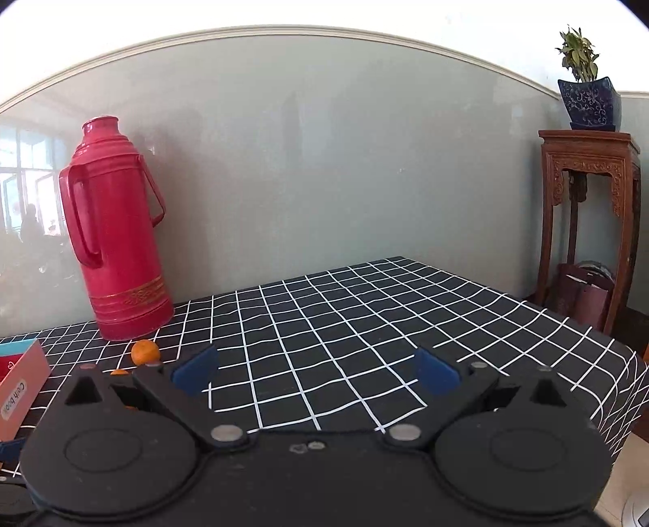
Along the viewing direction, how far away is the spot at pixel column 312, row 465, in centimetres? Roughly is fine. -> 5 cm
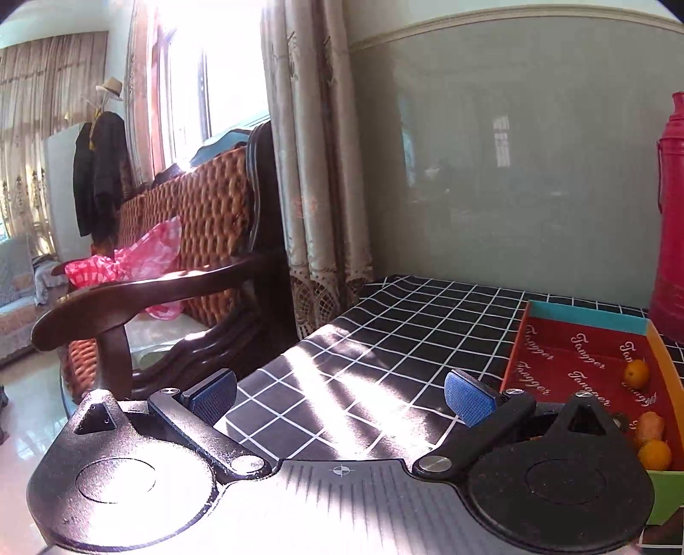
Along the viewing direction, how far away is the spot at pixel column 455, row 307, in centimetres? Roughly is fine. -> 48 cm
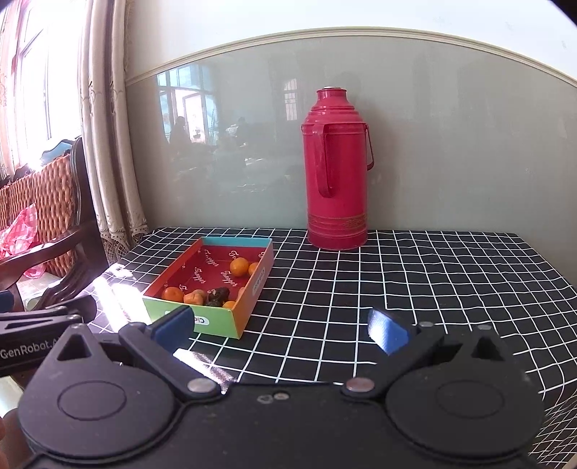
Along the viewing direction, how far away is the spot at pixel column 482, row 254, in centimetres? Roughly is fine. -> 51 cm
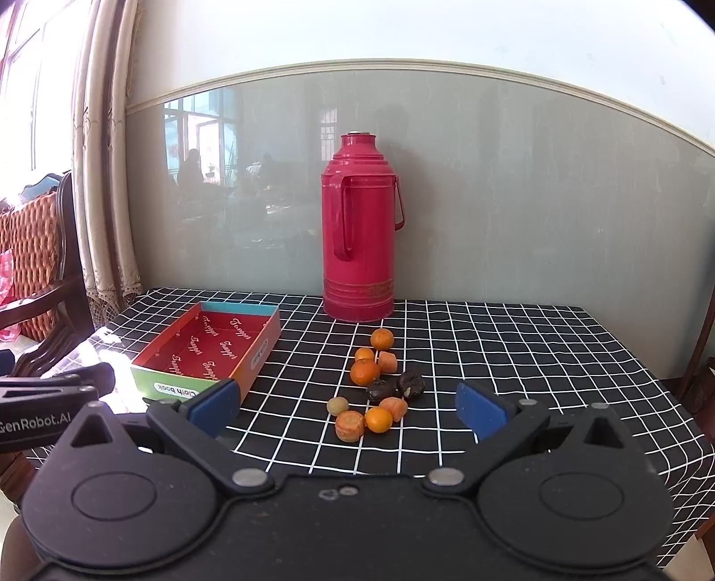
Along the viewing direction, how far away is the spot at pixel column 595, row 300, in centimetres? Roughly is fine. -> 70 cm
